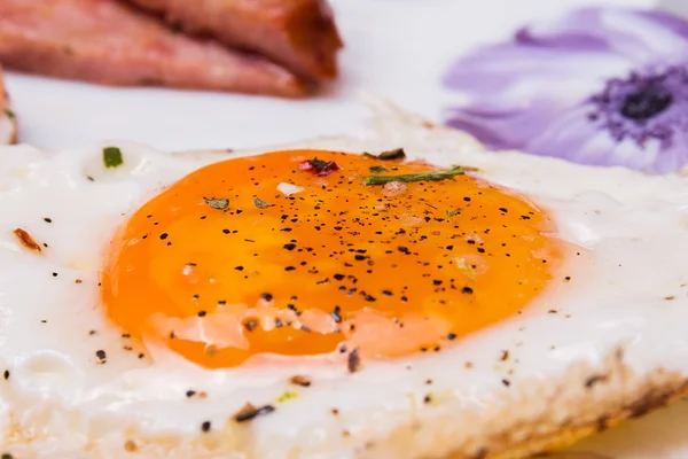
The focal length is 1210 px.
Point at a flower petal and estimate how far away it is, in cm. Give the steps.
Location: (531, 74)
Edges: (444, 80), (632, 67)
Apparent size = √((632 - 444)² + (80 - 67)²) = 188 px
Actual size ≈ 2.4 cm
Distance from the camera = focal length × actual size / apparent size = 1210 × 2.4 / 188 = 15.4 cm
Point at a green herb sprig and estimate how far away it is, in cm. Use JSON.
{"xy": [415, 177], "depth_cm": 11.2}
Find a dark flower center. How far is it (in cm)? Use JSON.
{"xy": [647, 102], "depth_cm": 14.9}
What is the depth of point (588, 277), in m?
0.103
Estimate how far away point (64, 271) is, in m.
0.105
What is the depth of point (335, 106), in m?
0.153
